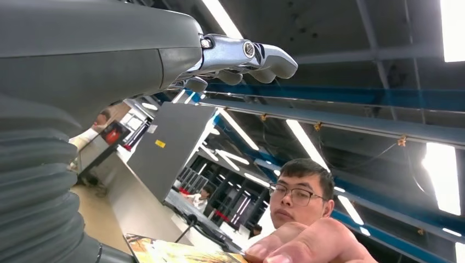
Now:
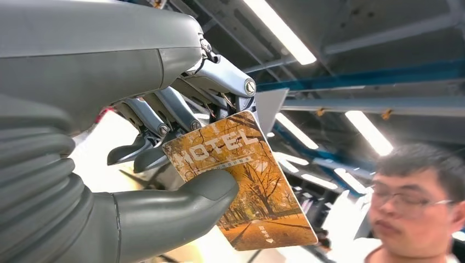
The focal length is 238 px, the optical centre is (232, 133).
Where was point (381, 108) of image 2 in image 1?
[315, 119]
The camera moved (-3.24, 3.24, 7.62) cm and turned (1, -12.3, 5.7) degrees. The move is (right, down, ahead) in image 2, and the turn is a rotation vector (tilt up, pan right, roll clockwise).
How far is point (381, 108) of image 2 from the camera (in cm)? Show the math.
Match in image 1: (315, 119)
Lens distortion: small
Corrected for the turn = (315, 119) rotated by (-1, 12.3, -5.7) degrees = (376, 110)
Shift in x = 376 - 381 = -5 px, too small to triangulate
Depth: about 253.5 cm
